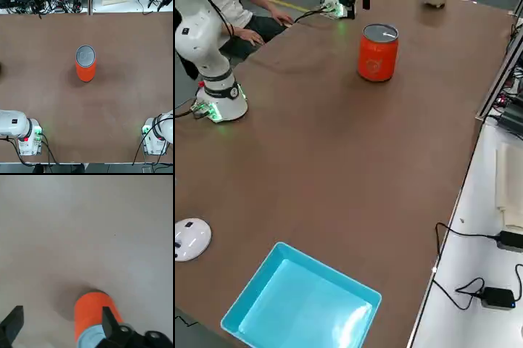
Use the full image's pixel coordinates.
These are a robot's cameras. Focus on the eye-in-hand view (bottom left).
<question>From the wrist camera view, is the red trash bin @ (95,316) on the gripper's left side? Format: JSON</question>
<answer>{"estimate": false}</answer>
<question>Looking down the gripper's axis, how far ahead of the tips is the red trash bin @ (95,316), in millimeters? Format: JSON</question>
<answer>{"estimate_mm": 271}</answer>
